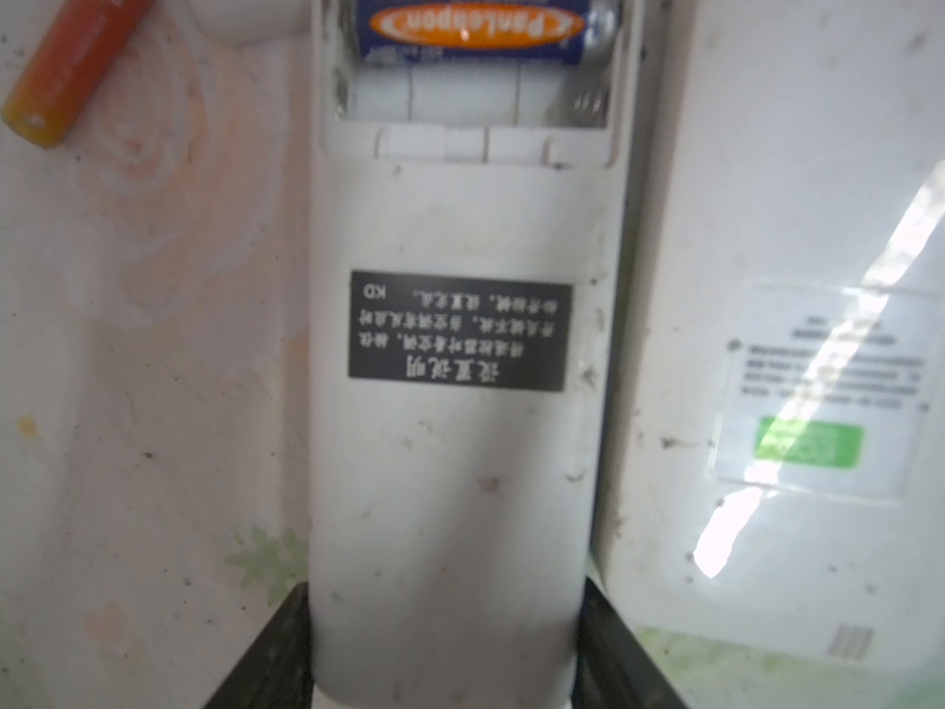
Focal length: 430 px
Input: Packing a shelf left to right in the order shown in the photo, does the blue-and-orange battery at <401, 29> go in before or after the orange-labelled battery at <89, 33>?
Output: after
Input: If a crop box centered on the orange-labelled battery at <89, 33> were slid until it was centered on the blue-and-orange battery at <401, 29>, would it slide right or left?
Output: right
